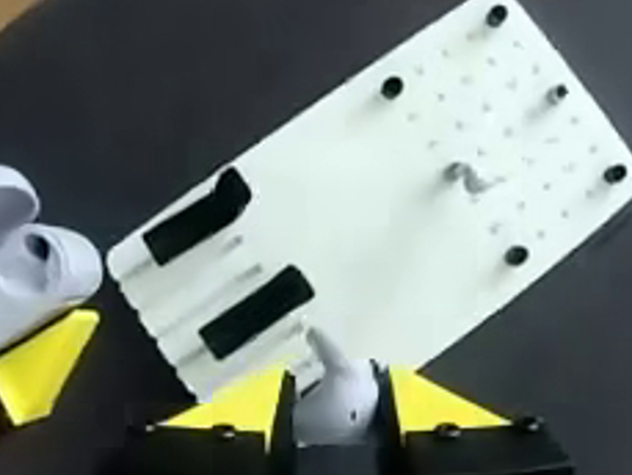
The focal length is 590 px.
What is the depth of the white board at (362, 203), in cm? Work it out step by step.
True size ≈ 15.7 cm
Edge pixels: (301, 115), (457, 339)
Size in the image = sqrt((457 - 301)^2 + (339 - 115)^2) = 273 px
Distance = focal length * true size / size in the image = 590 * 15.7 / 273 = 33.9 cm
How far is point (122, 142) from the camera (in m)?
0.341
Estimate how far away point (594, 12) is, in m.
0.354
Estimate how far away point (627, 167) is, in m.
0.333
